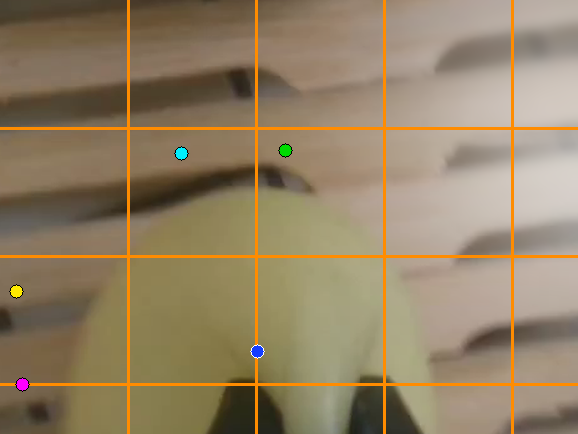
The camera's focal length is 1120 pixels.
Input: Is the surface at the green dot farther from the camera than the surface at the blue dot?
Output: yep
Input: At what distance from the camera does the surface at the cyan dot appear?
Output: 0.152 metres
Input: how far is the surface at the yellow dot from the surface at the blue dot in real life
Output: 0.054 metres
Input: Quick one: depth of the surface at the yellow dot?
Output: 0.153 metres
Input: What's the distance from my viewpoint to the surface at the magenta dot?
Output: 0.155 metres
